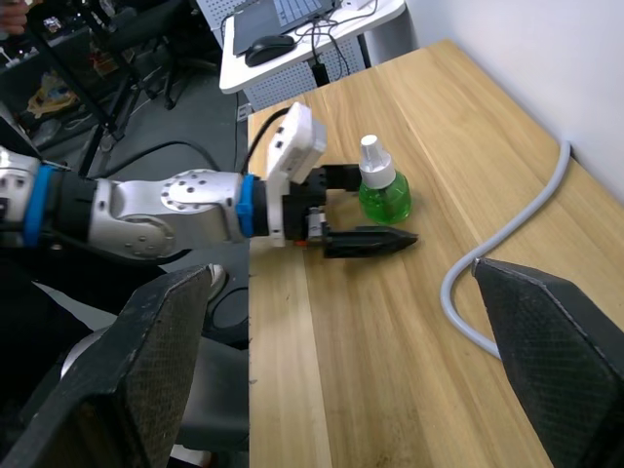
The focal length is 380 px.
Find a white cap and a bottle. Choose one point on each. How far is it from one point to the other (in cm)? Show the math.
White cap: pixel (377, 171), depth ≈ 30.9 cm
Bottle: pixel (384, 189), depth ≈ 32.0 cm
Difference across the image ≈ 1.6 cm
Depth difference = 32.0 − 30.9 = 1.1 cm
Total distance = √(difference across the image² + depth difference²) = √(1.6² + 1.1²) = 1.9 cm
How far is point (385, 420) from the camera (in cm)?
23.0
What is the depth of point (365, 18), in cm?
73.7
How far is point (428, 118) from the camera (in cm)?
41.7
